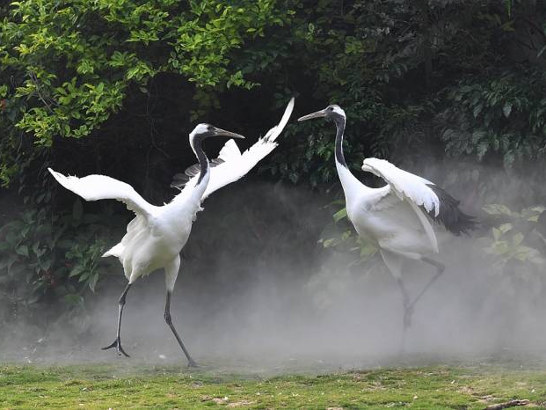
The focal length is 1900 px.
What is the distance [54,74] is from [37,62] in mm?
284

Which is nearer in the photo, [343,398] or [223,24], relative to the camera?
[343,398]

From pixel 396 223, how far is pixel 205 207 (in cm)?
719

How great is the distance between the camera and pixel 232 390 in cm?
1506

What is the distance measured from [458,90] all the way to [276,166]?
270 cm

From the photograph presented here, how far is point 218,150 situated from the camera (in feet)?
82.8

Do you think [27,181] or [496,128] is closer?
[496,128]

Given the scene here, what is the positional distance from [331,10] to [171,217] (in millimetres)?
6224

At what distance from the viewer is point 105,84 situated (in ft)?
70.7

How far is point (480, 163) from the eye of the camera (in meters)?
21.3

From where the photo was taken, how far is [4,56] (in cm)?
2268

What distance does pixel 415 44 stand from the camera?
22.5 metres

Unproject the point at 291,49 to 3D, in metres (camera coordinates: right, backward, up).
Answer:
(0.22, -22.98, 1.88)

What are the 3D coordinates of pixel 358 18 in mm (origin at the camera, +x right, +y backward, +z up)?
(1054, -23420, 2297)

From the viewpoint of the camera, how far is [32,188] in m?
25.6

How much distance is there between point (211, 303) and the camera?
24392 millimetres

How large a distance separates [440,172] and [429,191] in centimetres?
453

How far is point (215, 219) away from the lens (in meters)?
25.0

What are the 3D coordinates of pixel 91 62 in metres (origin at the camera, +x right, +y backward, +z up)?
(-2.03, -21.28, 1.60)

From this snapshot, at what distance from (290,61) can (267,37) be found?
831mm

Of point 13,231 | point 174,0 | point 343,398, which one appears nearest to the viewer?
point 343,398

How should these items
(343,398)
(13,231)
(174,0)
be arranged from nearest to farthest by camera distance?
1. (343,398)
2. (174,0)
3. (13,231)

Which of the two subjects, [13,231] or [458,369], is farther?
[13,231]
